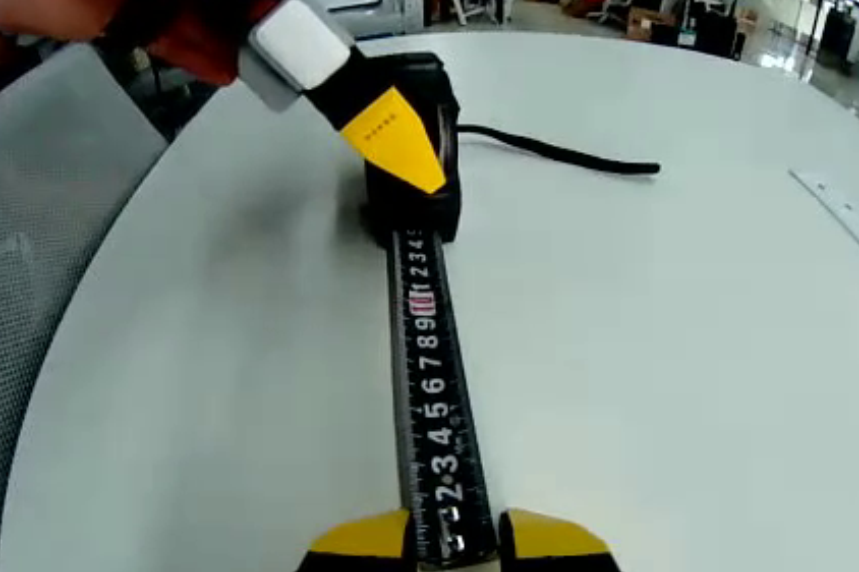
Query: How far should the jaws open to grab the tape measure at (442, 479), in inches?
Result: 1.0 in
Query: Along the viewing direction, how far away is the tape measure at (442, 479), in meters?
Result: 0.117 m
